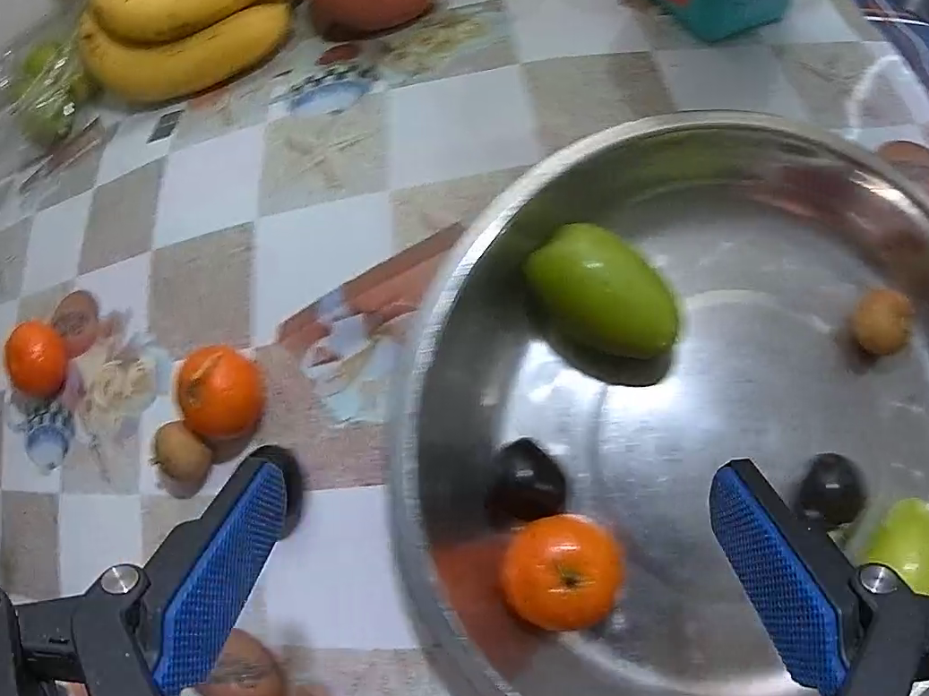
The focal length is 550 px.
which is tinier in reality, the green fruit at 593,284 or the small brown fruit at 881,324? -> the small brown fruit
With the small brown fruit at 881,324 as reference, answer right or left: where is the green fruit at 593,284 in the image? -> left
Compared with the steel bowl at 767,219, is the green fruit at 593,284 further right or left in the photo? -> left
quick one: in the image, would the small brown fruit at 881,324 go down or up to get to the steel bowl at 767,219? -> up
